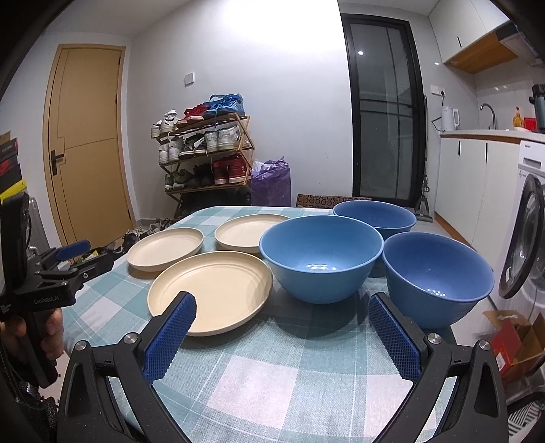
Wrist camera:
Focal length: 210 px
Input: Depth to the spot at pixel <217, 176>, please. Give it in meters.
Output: 1.21
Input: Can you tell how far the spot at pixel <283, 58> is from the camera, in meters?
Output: 1.02
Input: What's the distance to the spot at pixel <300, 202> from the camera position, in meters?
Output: 1.36
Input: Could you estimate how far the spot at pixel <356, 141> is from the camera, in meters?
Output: 1.71
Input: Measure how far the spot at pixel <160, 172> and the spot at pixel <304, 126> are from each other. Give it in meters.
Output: 1.36
